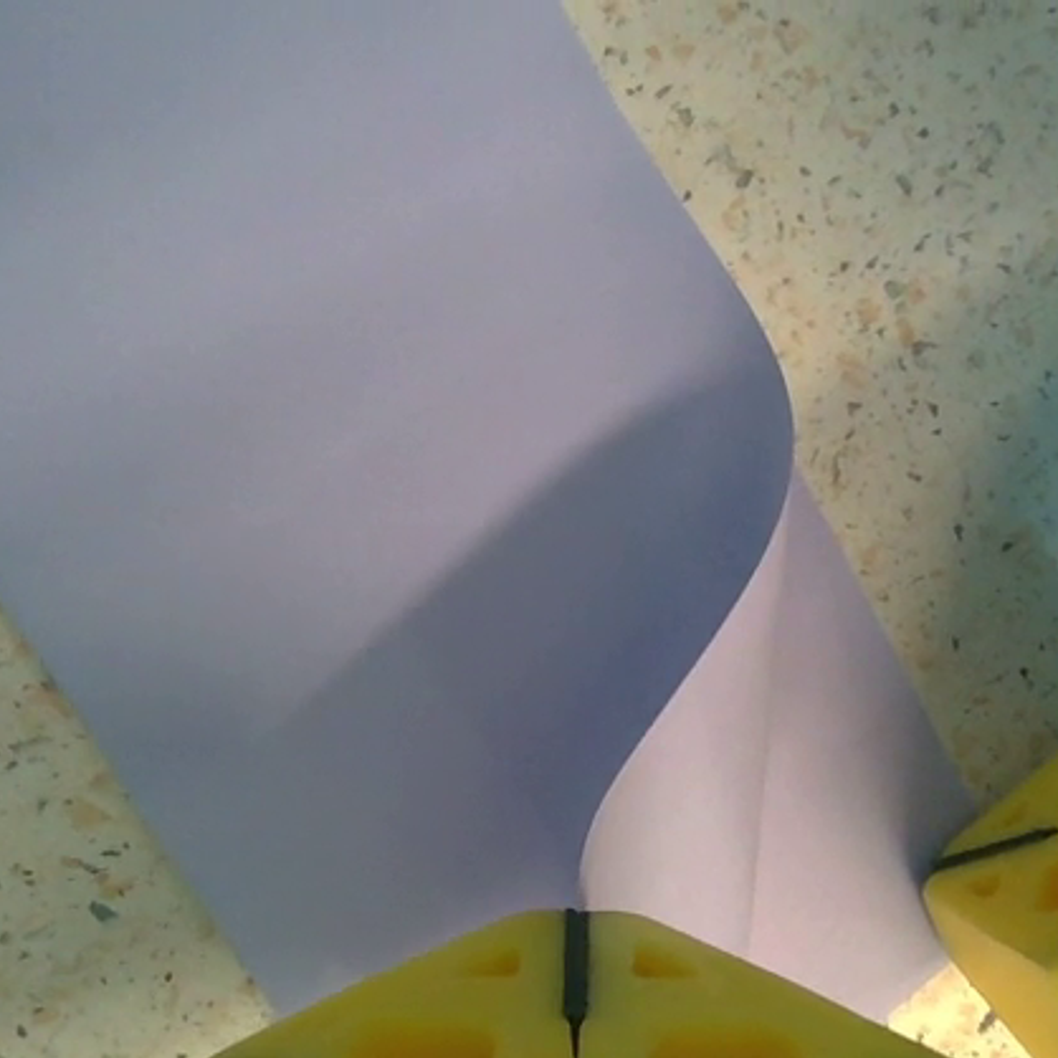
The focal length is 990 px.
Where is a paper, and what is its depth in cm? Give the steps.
Position in the image: (302, 348)
Opposite edges: (63, 688), (710, 253)
Apparent size = sqrt((710 - 63)^2 + (688 - 253)^2) = 780 px
True size: about 10.1 cm
Distance from the camera = focal length * true size / apparent size = 990 * 10.1 / 780 = 12.8 cm
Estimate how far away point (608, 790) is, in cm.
13.4
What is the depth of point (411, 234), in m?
0.126
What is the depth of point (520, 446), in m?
0.130
